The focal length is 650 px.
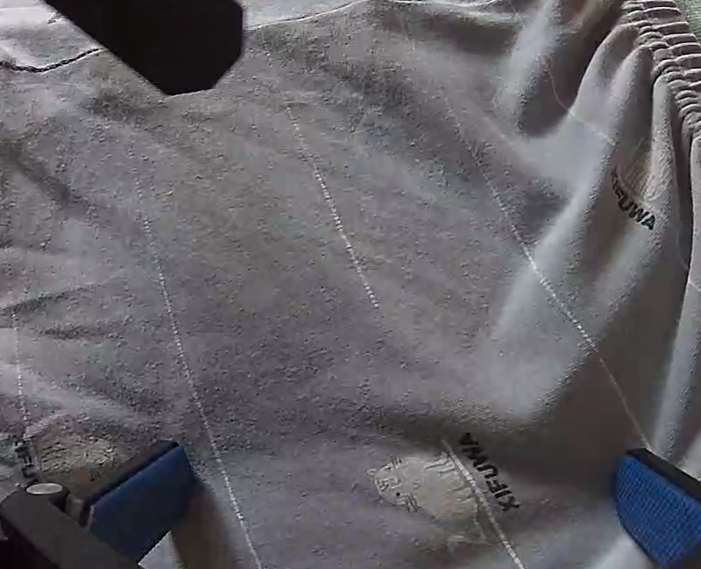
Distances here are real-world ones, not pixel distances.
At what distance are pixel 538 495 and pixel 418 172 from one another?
8.8cm

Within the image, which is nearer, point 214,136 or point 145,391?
point 145,391

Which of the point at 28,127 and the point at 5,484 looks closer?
the point at 5,484

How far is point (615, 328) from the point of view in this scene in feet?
0.481

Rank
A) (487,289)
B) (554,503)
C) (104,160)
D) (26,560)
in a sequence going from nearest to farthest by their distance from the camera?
(26,560) → (554,503) → (487,289) → (104,160)

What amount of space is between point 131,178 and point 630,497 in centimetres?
15.3

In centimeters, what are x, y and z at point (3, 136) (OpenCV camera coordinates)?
(-11.0, -4.7, 18.3)

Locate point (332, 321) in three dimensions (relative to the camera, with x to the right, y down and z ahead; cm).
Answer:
(-0.4, 0.9, 15.8)

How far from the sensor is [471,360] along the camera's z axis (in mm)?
150

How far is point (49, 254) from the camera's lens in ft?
0.563

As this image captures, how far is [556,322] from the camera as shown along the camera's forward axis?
150 millimetres

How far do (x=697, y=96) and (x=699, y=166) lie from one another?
0.085 ft

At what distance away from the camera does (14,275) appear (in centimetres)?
17.0

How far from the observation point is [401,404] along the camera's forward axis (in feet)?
0.485

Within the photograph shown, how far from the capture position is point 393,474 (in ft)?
0.466

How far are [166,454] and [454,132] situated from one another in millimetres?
110

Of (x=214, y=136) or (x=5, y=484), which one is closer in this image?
(x=5, y=484)

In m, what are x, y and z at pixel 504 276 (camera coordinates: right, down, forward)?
(0.038, -0.002, 0.159)

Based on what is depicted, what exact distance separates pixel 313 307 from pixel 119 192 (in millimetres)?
67

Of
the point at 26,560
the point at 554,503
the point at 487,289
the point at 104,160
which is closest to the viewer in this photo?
the point at 26,560

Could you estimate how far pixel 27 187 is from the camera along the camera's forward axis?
17.9 centimetres

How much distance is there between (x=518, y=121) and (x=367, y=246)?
55 millimetres

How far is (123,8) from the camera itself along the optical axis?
8.2 centimetres
